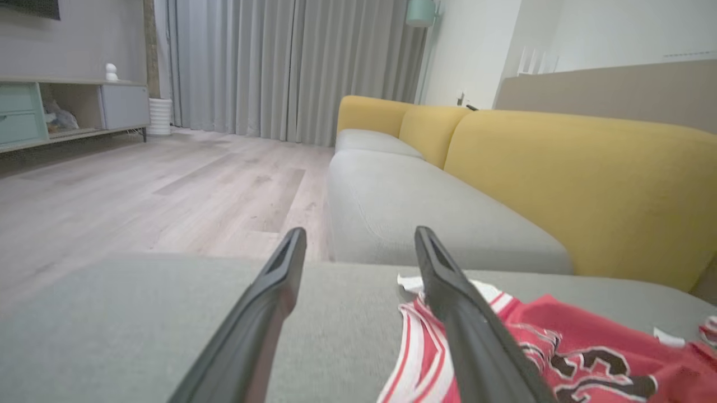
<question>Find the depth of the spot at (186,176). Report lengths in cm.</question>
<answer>171 cm</answer>
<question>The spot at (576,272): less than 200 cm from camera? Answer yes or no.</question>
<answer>yes</answer>
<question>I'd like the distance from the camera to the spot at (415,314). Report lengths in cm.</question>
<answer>31 cm</answer>
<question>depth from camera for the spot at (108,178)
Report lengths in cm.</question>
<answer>150 cm</answer>
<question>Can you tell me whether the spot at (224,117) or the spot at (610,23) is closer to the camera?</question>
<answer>the spot at (610,23)</answer>
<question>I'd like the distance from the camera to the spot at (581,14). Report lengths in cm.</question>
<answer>143 cm</answer>
